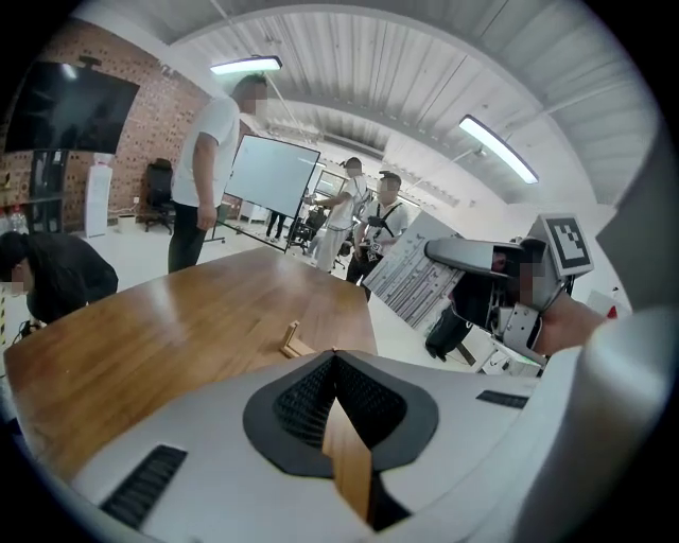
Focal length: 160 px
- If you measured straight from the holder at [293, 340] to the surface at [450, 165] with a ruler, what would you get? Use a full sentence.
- A string stretched from the holder at [293, 340] to the surface at [450, 165] would measure 3823 millimetres.
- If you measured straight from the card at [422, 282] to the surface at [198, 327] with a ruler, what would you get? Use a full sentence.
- A string stretched from the card at [422, 282] to the surface at [198, 327] would measure 387 millimetres.
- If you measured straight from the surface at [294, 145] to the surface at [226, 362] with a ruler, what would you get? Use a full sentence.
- A string stretched from the surface at [294, 145] to the surface at [226, 362] would measure 2286 millimetres.
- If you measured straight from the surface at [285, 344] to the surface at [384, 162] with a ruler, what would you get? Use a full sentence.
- A string stretched from the surface at [285, 344] to the surface at [384, 162] would measure 4660 millimetres.
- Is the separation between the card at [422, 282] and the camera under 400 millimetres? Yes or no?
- yes
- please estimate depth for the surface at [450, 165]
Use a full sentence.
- The distance from the camera to the surface at [450, 165] is 2447 millimetres.
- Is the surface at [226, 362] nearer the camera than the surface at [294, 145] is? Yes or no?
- yes
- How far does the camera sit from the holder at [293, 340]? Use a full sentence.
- The depth of the holder at [293, 340] is 319 millimetres.
